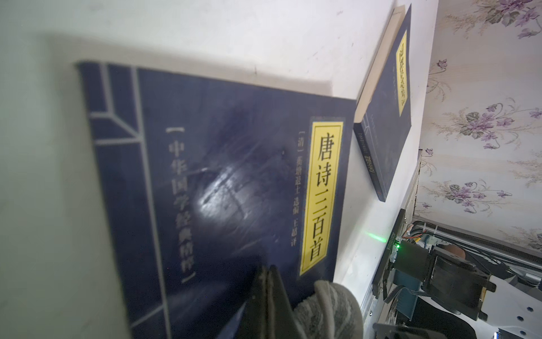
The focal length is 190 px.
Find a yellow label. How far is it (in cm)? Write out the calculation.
Pixel: (326, 137)
Opposite edges: (311, 267), (328, 121)
Span in pixels = √((328 - 311)² + (267 - 121)²) = 147 px
Physical span ≈ 9.2 cm
Depth = focal length · physical span / span in pixels = 190 · 9.2 / 147 = 11.9 cm
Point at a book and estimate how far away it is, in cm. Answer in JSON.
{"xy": [223, 159], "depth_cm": 6.8}
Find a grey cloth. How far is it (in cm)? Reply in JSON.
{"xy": [334, 299], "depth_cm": 13.4}
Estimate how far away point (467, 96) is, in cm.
47.5
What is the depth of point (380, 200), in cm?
28.4
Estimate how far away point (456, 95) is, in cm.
48.8
